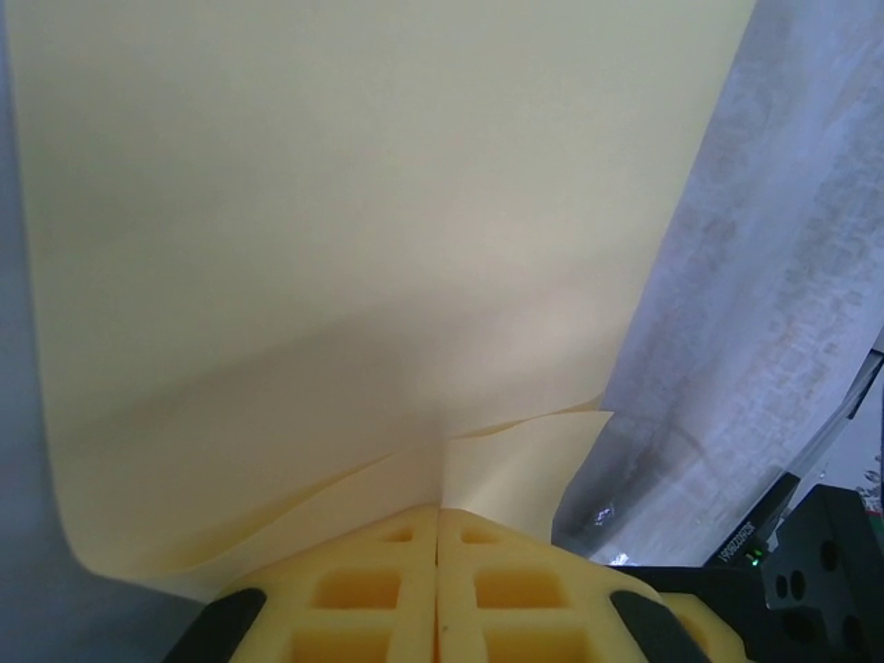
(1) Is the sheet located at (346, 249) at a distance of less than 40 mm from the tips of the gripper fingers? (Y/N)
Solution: N
